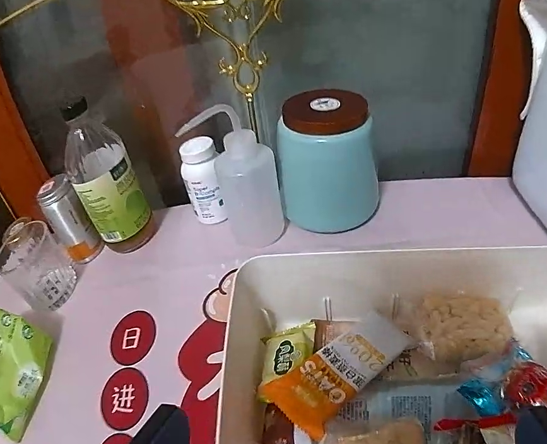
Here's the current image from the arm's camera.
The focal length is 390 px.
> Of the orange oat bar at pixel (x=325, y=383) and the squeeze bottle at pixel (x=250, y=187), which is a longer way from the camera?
the squeeze bottle
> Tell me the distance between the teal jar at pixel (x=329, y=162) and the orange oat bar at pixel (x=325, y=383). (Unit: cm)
21.1cm
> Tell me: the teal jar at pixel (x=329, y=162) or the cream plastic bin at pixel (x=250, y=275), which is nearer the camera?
the cream plastic bin
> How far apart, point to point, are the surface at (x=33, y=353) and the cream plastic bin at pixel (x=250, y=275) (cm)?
26.3cm
